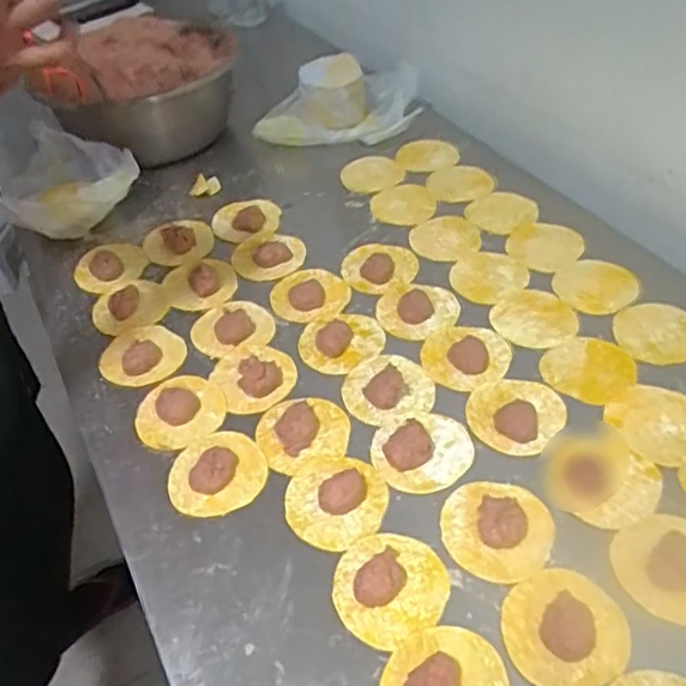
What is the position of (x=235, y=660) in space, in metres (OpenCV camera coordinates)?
(-0.073, 0.217, 0.469)

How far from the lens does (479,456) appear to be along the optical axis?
57.4 cm

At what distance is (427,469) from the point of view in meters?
0.570

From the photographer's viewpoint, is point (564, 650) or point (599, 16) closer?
point (564, 650)

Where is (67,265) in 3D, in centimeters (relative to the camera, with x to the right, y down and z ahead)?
(-31.5, -8.8, 78.4)

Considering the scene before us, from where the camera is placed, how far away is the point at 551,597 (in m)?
0.477

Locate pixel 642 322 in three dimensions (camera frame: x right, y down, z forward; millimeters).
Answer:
(286, -20, 655)

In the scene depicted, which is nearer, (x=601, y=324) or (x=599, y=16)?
(x=601, y=324)

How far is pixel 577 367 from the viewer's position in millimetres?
625

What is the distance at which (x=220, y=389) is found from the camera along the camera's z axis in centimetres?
64.3

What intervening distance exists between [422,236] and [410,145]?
0.590 feet

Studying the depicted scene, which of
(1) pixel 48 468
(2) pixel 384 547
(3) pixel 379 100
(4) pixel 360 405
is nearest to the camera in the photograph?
(2) pixel 384 547

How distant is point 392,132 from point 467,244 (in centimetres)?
24.3

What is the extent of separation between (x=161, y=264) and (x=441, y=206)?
0.336 metres

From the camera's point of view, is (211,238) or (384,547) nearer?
(384,547)

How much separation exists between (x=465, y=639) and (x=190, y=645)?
7.51 inches

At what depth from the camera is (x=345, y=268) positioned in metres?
0.749

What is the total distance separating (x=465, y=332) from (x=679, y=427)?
203mm

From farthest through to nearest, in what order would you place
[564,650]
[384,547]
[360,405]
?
[360,405], [384,547], [564,650]

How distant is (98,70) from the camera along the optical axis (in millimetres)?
824

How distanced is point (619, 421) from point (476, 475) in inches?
5.30

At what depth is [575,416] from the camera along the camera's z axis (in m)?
0.592

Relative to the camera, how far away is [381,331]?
0.686 m
